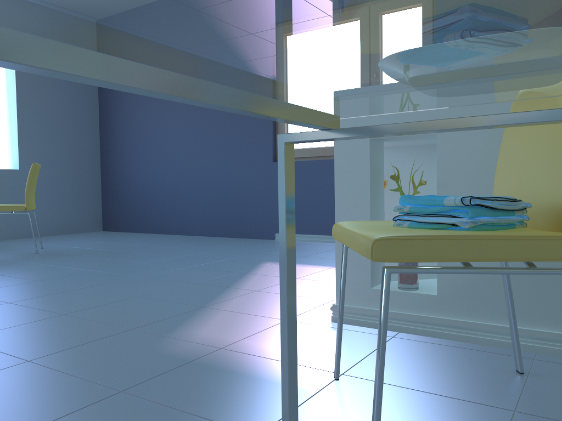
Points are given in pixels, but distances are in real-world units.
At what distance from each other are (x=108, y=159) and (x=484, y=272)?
5.49m

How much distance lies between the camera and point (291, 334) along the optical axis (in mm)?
849

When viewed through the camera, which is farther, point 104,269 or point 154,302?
point 104,269

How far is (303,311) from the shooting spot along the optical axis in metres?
1.83

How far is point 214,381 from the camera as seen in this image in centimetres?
117

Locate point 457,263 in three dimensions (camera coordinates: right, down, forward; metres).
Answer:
(0.53, 0.16, 1.45)

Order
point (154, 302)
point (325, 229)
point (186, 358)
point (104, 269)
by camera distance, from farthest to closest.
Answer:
point (325, 229), point (104, 269), point (154, 302), point (186, 358)

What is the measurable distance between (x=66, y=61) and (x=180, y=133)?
480 centimetres

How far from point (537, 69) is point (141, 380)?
1.07 metres

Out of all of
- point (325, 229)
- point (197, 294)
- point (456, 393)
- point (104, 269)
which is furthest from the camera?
point (325, 229)

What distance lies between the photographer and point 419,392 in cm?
109

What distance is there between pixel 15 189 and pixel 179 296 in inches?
145

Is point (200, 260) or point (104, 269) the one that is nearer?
point (104, 269)

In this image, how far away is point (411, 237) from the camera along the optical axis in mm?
789

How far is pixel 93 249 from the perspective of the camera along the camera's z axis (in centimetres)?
399

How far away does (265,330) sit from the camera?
1593 millimetres

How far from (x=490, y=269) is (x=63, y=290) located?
6.75ft

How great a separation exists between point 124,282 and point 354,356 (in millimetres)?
1522

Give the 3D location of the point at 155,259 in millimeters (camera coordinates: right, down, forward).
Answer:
(-856, 334, 3309)

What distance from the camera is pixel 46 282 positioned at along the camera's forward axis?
253cm

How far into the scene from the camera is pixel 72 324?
170 cm

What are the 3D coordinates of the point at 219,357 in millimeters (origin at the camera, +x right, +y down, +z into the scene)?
(-169, 405, 1342)

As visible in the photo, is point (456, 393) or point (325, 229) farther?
point (325, 229)
